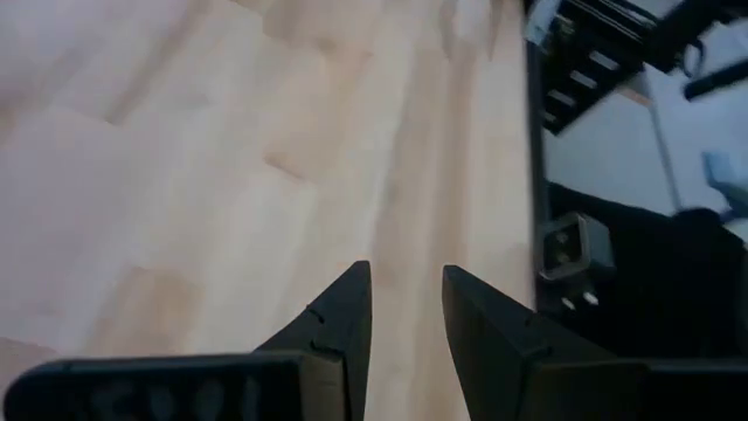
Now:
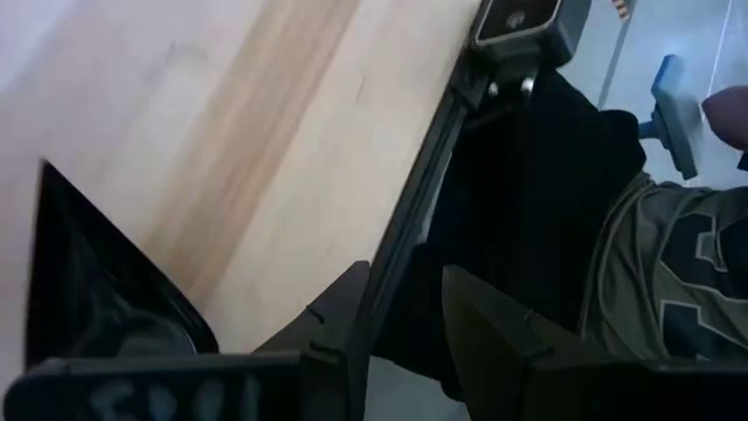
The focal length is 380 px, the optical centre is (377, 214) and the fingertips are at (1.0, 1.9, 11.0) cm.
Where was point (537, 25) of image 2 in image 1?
[577, 259]
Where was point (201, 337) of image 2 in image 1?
out of view
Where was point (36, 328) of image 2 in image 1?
out of view
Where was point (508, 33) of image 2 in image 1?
[561, 265]
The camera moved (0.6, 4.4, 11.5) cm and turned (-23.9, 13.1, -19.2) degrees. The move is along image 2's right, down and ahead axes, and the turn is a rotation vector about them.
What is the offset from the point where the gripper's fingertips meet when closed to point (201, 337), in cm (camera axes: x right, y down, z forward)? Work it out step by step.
Same point in image 1: out of view, so can't triangulate
Depth by eye ~ 13.6 cm
Right of the camera = (x - centre x) * depth / focal length = (201 - 377) * 13.6 / 380 = -6.3 cm
Down from the camera = (y - centre y) * depth / focal length = (337 - 214) * 13.6 / 380 = 4.4 cm
From the fingertips = (right, down, depth) - fingertips = (-6.3, 4.4, 13.6) - (1.0, 1.9, 11.0) = (-7.3, 2.5, 2.6) cm
Between the fingers? no
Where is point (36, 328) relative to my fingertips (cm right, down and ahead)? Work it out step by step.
Same point in image 1: out of view, so can't triangulate
Depth by eye ~ 11.0 cm
Right of the camera = (x - centre x) * depth / focal length = (36 - 377) * 11.0 / 380 = -9.9 cm
Down from the camera = (y - centre y) * depth / focal length = (328 - 214) * 11.0 / 380 = 3.3 cm
From the fingertips = (right, down, depth) - fingertips = (-9.9, 3.3, 11.0) - (1.0, 1.9, 11.0) = (-10.9, 1.4, 0.0) cm
Between the fingers? no
